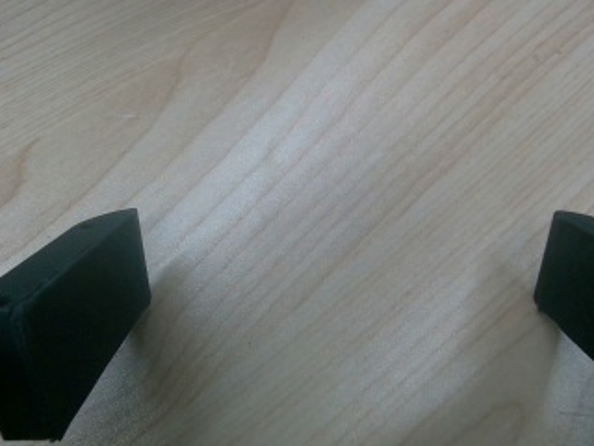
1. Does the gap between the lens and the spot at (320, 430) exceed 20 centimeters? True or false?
false
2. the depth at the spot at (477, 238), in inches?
4.2 inches
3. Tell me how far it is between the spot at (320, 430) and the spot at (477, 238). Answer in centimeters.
6.3 centimeters
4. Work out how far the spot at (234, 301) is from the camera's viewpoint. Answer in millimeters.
102 millimeters
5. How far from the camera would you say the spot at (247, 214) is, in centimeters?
11.2 centimeters
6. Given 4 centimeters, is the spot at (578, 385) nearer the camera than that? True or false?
false
